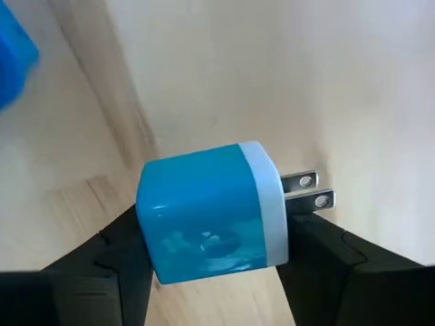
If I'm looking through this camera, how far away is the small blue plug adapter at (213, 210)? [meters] About 0.081 m.
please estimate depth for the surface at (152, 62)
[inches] About 4.7 in.
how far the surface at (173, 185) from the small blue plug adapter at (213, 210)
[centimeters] About 1.3 cm.
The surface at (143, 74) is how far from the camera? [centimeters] About 12.0 cm.
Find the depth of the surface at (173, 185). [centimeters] About 8.3 cm.
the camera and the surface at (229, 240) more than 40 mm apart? Yes.
